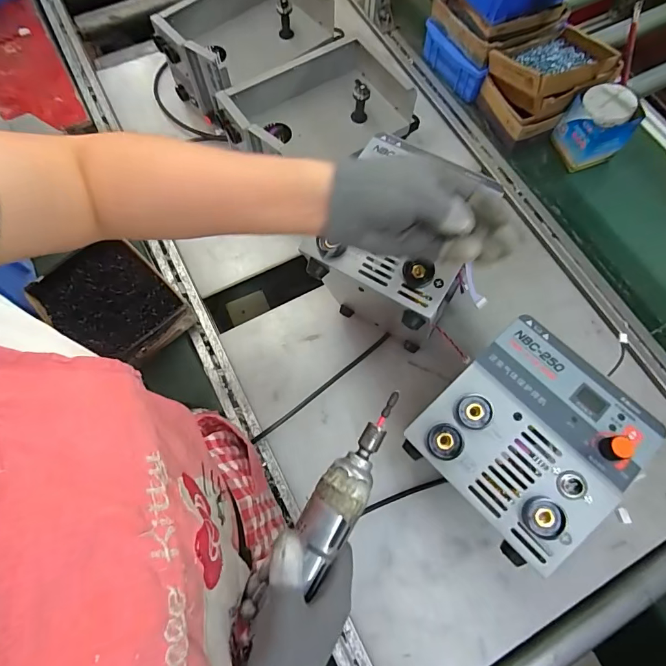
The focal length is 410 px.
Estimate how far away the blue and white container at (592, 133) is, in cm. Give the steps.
Opposite edges: (556, 150), (639, 98)
Actual span ~ 18.1 cm
Span in pixels = sqrt((639 - 556)**2 + (150 - 98)**2) = 98 px
Distance = focal length * actual span / span in pixels = 410 * 18.1 / 98 = 75.7 cm
